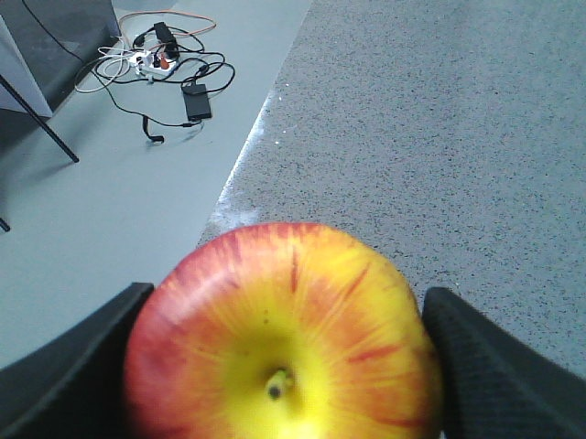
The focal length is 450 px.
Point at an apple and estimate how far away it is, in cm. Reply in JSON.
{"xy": [284, 333], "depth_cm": 9.5}
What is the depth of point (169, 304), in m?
0.097
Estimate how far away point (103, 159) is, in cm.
176.4
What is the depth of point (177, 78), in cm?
208.3
